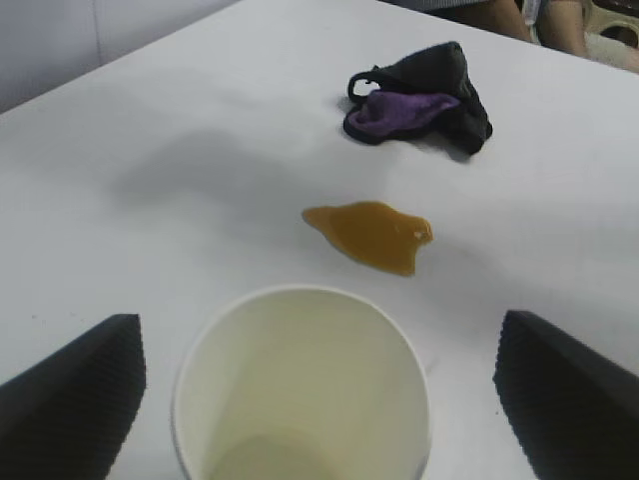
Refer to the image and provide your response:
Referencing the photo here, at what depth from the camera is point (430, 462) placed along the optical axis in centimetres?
21.1

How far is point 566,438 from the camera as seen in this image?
0.095 meters

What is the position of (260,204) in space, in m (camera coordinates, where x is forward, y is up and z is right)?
(0.321, 0.014, -0.041)

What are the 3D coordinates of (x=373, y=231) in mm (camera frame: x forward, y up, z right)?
(318, -3, 30)

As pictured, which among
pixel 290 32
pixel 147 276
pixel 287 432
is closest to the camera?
pixel 287 432

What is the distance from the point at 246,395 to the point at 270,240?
11.8 centimetres

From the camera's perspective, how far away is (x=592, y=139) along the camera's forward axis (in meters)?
0.465

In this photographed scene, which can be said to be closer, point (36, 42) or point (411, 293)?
point (411, 293)

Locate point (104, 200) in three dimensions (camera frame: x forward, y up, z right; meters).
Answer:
(0.297, 0.015, -0.127)

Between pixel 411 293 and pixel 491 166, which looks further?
pixel 491 166

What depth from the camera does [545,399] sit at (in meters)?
0.102

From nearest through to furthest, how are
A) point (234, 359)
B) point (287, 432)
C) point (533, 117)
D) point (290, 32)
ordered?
point (234, 359) → point (287, 432) → point (533, 117) → point (290, 32)

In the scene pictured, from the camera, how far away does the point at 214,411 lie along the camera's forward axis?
0.579 ft

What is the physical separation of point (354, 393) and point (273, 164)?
20.2 centimetres

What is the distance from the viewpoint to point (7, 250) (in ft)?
0.838

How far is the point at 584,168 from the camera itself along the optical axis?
424 mm

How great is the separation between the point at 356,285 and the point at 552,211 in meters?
0.177

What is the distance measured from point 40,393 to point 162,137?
298 mm

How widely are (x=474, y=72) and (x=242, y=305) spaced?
0.456 meters

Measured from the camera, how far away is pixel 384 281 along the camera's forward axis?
28.7 centimetres

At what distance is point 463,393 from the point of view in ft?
0.785

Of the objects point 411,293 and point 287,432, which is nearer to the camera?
point 287,432

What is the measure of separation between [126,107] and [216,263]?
0.577 feet
